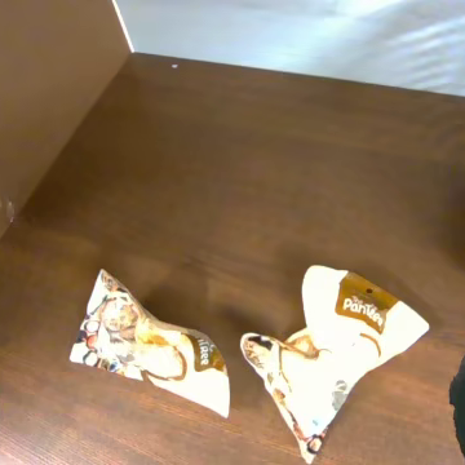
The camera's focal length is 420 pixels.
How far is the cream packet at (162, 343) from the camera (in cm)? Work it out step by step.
Actual size ≈ 18.1 cm
Edges: (86, 315), (225, 366)
Size in the image = sqrt((225 - 86)^2 + (366 - 315)^2) = 148 px
Depth = focal length * actual size / size in the image = 420 * 18.1 / 148 = 51.4 cm
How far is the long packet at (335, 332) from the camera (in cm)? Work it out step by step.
Actual size ≈ 17.7 cm
Edges: (275, 401), (376, 286)
Size in the image = sqrt((376 - 275)^2 + (401 - 286)^2) = 153 px
Depth = focal length * actual size / size in the image = 420 * 17.7 / 153 = 48.6 cm
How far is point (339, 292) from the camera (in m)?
0.486
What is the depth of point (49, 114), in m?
0.691
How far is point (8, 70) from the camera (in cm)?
60.1
